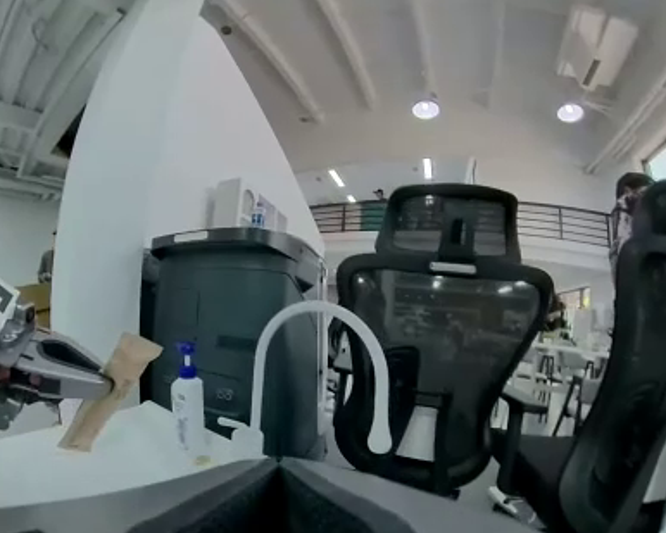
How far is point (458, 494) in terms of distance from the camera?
0.85 metres

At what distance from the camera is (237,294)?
69.0cm

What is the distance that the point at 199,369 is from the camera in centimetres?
66.1

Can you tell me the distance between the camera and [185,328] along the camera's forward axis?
69.6 centimetres

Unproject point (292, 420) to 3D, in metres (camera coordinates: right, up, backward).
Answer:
(-0.113, -0.471, -0.701)

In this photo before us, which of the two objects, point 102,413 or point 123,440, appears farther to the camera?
point 123,440

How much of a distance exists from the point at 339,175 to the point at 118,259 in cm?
581.9

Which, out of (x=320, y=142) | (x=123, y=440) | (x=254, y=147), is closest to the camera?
(x=123, y=440)

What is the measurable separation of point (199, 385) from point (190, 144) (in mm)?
2042

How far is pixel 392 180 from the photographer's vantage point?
5.78m

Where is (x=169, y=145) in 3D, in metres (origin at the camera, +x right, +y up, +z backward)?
(-1.109, 0.936, -1.636)

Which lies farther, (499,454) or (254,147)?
(254,147)

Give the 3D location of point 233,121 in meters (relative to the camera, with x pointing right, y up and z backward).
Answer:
(-0.895, 1.466, -2.382)

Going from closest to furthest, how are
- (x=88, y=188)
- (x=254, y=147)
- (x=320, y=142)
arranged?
1. (x=88, y=188)
2. (x=254, y=147)
3. (x=320, y=142)

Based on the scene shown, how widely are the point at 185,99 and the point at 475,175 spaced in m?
5.29

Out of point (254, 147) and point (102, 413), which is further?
point (254, 147)

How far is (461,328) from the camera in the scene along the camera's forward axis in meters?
0.61

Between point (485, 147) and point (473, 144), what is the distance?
0.25 metres

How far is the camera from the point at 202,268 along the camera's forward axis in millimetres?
718

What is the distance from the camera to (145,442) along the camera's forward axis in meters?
0.38

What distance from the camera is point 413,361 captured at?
67.0cm

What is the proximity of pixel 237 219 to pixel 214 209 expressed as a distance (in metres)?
0.24

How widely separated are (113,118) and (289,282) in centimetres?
77.0
